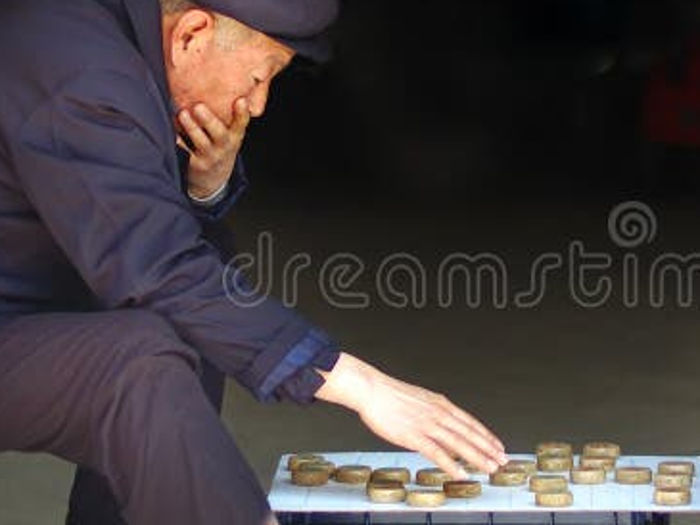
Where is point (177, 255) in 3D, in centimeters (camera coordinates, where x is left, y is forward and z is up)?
(25, 697, 1)

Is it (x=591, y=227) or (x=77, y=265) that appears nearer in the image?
(x=77, y=265)

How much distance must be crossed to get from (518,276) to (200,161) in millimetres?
9613

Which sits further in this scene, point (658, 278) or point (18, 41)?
point (658, 278)

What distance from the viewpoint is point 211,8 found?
7183 mm

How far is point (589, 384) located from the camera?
12957mm

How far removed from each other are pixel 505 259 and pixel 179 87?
35.2 ft

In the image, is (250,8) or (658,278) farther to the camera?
(658,278)

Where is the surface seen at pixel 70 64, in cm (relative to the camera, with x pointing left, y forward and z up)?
(41, 708, 29)

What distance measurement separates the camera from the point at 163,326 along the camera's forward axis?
22.8 feet

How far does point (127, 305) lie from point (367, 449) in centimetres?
422

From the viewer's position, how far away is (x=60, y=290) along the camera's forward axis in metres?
7.47

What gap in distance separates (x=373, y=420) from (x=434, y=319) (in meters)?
8.41

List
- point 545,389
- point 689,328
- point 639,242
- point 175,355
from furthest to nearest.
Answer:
point 639,242, point 689,328, point 545,389, point 175,355

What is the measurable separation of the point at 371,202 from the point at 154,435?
1458cm

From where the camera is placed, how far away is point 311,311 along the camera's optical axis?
15.5m

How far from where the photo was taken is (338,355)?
6.98 metres

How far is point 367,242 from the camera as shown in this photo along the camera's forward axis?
61.7 feet

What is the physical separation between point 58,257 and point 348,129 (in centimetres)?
1981

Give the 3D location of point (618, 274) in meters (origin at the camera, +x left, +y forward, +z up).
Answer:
(-0.98, 17.59, -0.05)

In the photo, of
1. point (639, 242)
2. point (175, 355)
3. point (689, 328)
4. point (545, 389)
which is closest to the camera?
point (175, 355)

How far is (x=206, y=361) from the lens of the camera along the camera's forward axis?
24.6 ft

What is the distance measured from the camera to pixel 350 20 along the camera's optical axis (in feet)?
93.5
